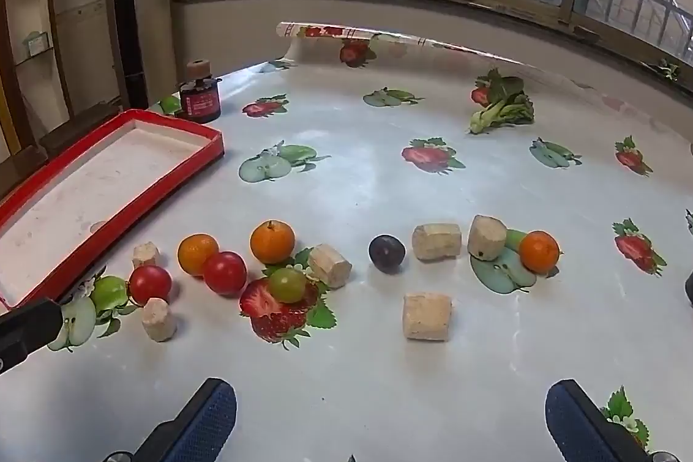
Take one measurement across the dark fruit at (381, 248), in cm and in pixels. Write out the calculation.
True size: about 2.9 cm
Endpoints: (371, 240), (400, 264)
Size in pixels = sqrt((400 - 371)^2 + (264 - 240)^2) = 38 px
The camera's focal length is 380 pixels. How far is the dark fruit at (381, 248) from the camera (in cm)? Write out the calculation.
Distance = focal length * true size / size in pixels = 380 * 2.9 / 38 = 29.0 cm
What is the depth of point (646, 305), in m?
0.30
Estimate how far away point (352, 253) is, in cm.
30.6
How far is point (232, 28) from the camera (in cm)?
151.3
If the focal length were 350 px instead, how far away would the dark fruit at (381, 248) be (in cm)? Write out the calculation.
Distance = focal length * true size / size in pixels = 350 * 2.9 / 38 = 26.7 cm
